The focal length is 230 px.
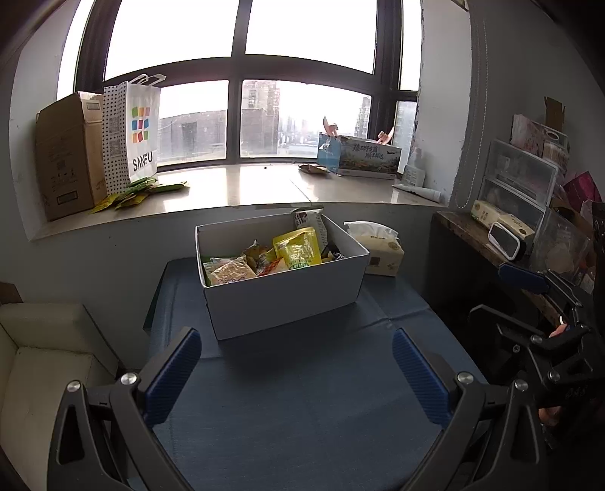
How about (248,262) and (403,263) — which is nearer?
(248,262)

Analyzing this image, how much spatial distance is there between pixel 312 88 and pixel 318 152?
13.15 inches

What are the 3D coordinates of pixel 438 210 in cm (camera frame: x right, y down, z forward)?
(50.2, -18.7, 71.6)

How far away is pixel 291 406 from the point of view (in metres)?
0.283

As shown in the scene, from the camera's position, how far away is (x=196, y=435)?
224 millimetres

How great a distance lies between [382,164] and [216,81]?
2.700 feet

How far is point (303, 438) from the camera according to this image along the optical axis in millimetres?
242

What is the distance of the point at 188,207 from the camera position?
0.511m

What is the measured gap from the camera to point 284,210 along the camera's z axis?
0.569 m

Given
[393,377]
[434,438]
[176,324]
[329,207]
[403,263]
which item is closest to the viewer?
[434,438]

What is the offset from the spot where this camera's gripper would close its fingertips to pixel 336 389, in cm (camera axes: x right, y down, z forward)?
(5.7, 15.7, 17.8)

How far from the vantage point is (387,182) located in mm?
896

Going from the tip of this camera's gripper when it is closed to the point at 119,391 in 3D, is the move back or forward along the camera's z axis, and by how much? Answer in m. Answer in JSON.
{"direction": "back", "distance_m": 0.077}

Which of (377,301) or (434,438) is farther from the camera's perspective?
(377,301)

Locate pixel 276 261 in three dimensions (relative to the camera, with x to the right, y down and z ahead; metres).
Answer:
(-0.039, -0.001, 0.404)

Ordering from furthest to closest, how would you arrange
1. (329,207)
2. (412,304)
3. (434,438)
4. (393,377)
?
(329,207) → (412,304) → (393,377) → (434,438)

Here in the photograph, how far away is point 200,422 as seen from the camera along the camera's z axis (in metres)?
0.242

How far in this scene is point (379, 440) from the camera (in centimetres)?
23.8

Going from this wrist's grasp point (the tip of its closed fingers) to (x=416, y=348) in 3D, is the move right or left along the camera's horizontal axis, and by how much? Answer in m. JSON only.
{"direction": "right", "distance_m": 0.052}

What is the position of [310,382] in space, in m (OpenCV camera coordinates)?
(0.018, 0.182, 0.317)

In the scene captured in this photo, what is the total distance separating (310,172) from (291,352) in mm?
703

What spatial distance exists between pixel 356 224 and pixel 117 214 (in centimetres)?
62.0

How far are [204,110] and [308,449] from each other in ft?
3.807

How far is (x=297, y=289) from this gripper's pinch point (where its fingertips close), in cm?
24.7

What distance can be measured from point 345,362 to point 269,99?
3.454 feet

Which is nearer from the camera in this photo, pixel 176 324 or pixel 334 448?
pixel 334 448

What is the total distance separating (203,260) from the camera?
488mm
